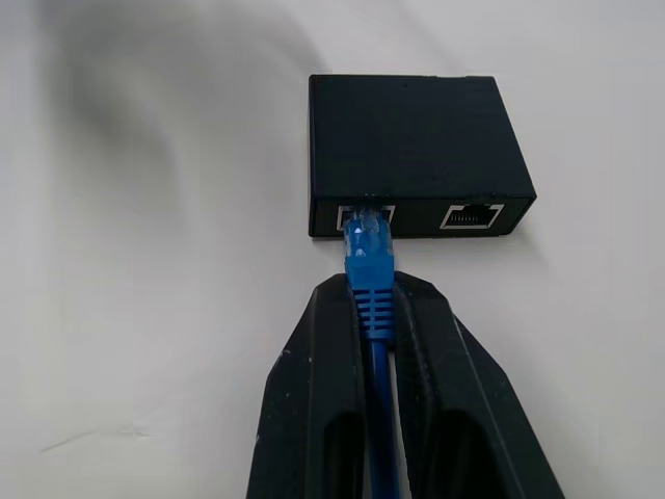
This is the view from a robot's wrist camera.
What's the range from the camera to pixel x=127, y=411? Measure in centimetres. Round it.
10 cm
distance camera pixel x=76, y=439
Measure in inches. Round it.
4 in
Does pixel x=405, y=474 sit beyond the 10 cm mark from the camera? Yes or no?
no
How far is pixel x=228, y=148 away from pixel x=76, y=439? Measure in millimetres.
93 mm
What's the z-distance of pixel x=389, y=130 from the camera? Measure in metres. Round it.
0.12 m
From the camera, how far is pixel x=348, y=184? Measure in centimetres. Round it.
11 cm
